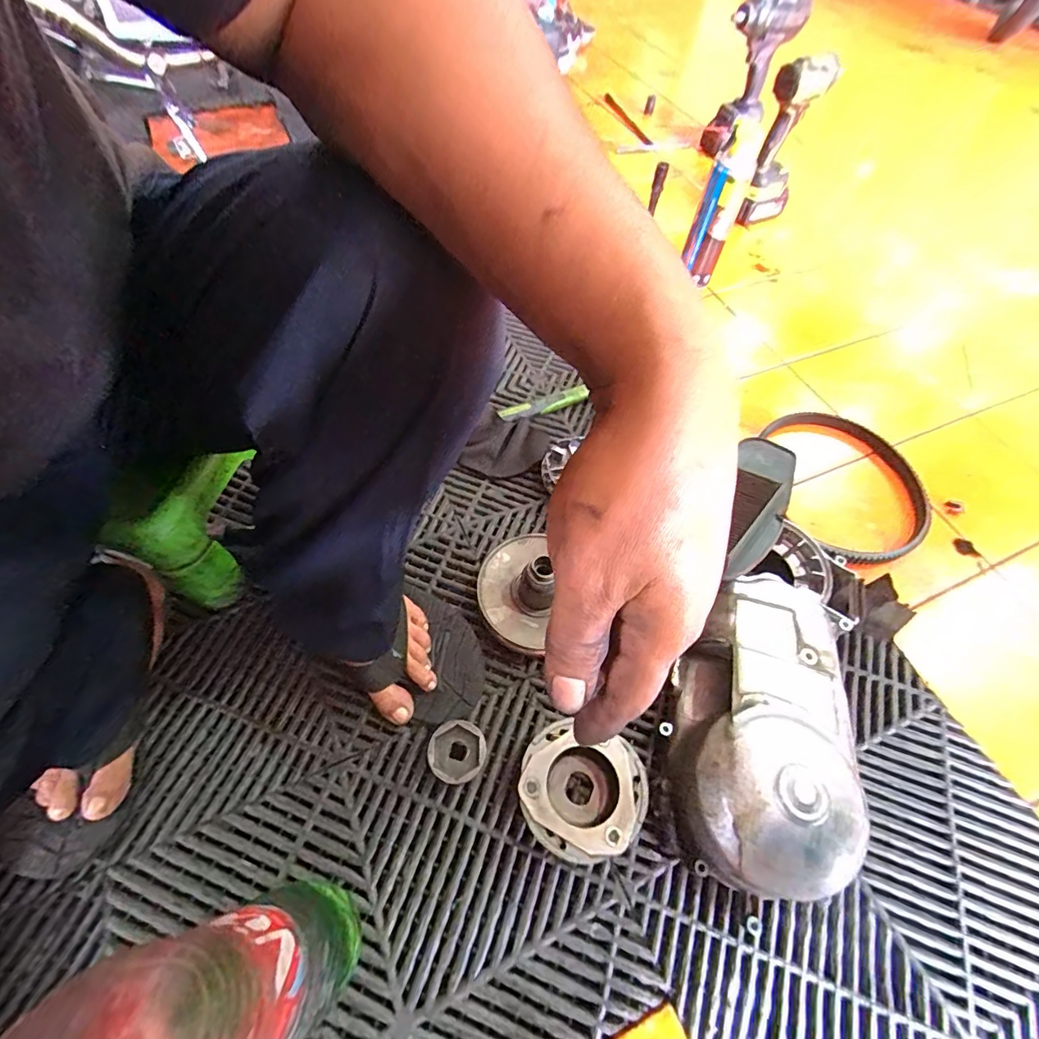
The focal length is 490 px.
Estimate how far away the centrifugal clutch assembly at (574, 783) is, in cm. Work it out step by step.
Opposite edges: (571, 719), (572, 864)
Physical size across the view ≈ 13.4 cm
Size in pixels = √((572 − 571)² + (864 − 719)²) = 145 px
Depth = focal length × physical size ÷ size in pixels = 490 × 13.4 ÷ 145 = 45.3 cm
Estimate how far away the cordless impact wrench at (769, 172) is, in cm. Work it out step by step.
Opposite edges: (818, 54), (743, 226)
Physical size across the view ≈ 35.9 cm
Size in pixels = √((818 − 743)² + (226 − 54)²) = 188 px
Depth = focal length × physical size ÷ size in pixels = 490 × 35.9 ÷ 188 = 93.6 cm
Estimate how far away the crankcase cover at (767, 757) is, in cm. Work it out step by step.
Opposite edges: (744, 575), (800, 902)
Physical size across the view ≈ 31.6 cm
Size in pixels = √((800 − 744)² + (902 − 575)²) = 332 px
Depth = focal length × physical size ÷ size in pixels = 490 × 31.6 ÷ 332 = 46.6 cm
